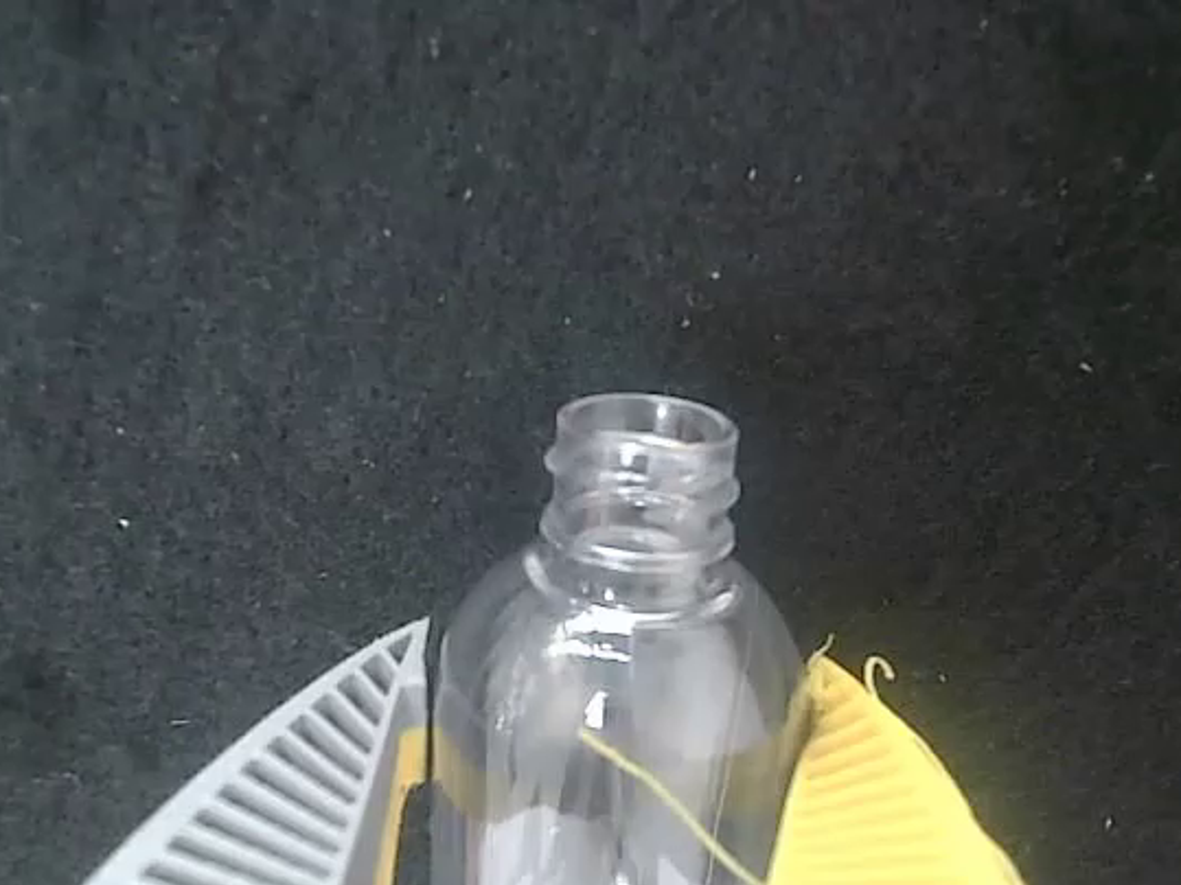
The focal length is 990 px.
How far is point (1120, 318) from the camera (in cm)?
12.6
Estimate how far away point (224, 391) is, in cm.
12.7
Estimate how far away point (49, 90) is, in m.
0.116
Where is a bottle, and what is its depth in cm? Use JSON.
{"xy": [618, 717], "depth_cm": 10.0}
